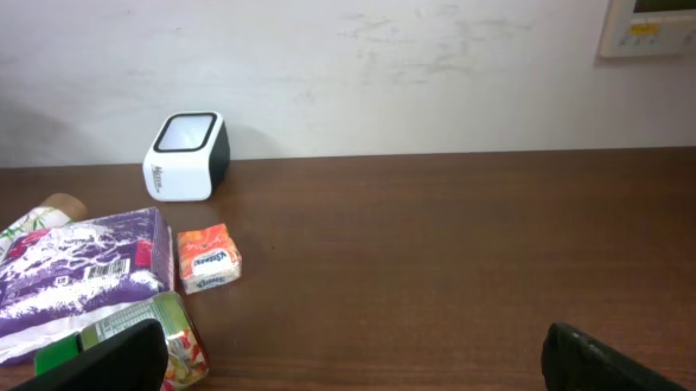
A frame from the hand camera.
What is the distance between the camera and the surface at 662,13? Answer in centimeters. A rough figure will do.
51
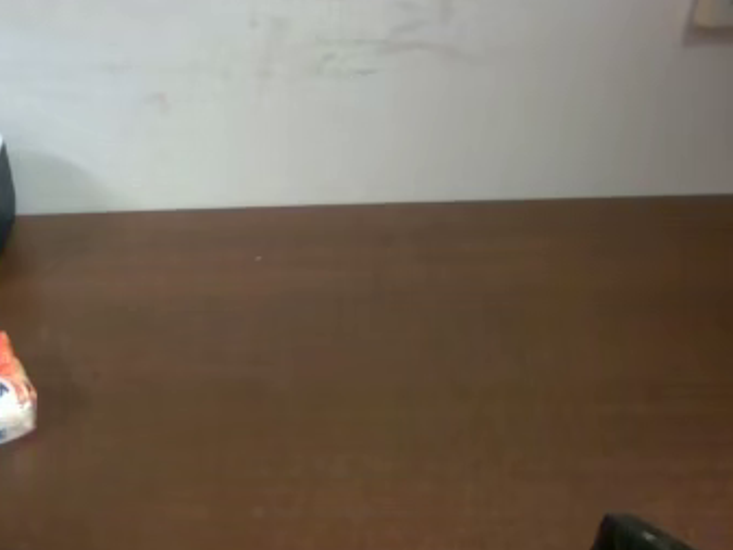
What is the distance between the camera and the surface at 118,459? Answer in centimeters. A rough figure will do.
34
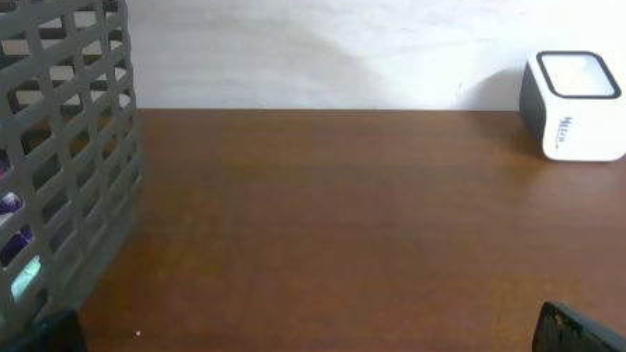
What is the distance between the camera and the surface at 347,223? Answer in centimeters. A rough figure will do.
41
